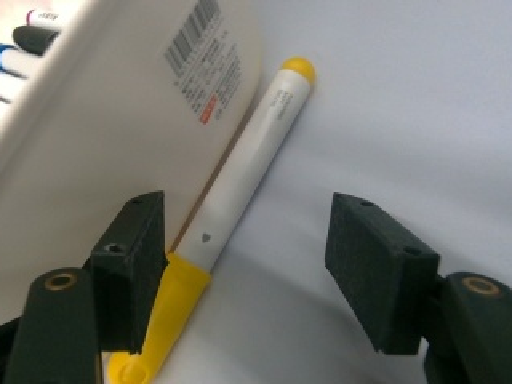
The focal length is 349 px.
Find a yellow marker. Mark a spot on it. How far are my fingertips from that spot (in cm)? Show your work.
Where the fingertips would meet: pixel (239, 212), depth ≈ 11.2 cm
Yellow marker: pixel (237, 192), depth ≈ 12.6 cm
Forward = object depth - fingertip depth = 12.6 - 11.2 = 1.4 cm
Right of the fingertips ≈ 0.0 cm
Down from the fingertips ≈ -0.6 cm
Total distance = √(forward² + right² + down²) = √(1.4² + 0.0² + (-0.6)²) = 1.5 cm
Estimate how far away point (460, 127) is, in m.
0.118
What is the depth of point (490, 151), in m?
0.111
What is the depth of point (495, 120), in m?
0.114
